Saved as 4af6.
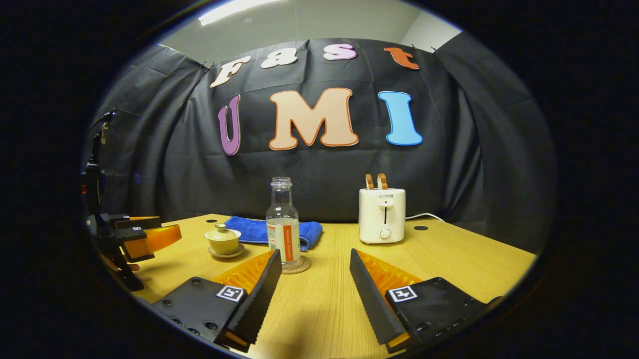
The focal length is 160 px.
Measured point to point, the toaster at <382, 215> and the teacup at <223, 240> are 0.42m apart.
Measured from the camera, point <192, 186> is 0.80m away.
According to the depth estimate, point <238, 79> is 0.71m from the camera.
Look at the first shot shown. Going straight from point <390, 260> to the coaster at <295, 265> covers 0.23m.
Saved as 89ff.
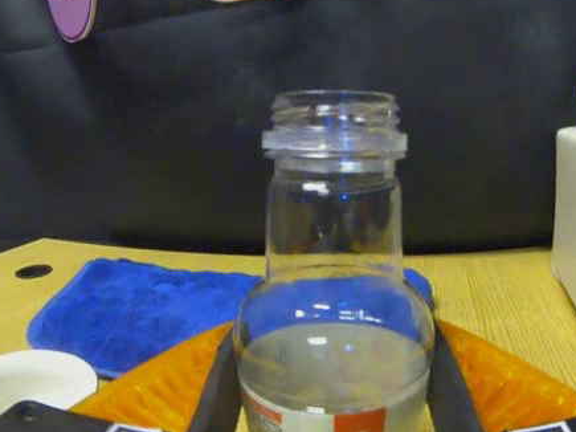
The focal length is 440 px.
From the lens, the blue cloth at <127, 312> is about 0.37m away.
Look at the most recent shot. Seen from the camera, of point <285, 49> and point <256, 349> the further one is point <285, 49>.
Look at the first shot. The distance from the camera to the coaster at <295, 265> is 0.31m.
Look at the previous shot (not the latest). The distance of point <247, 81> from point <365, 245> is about 1.13m.
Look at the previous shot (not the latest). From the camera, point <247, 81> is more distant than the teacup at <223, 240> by 0.40m.
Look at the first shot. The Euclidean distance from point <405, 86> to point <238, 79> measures 1.00m.
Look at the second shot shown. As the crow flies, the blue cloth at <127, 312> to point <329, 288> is 0.31m.
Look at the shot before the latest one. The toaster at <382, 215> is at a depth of 0.41m.
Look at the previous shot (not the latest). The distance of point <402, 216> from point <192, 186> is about 1.14m.
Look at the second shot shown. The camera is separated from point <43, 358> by 0.21m.
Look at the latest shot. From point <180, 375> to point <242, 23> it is 0.47m.
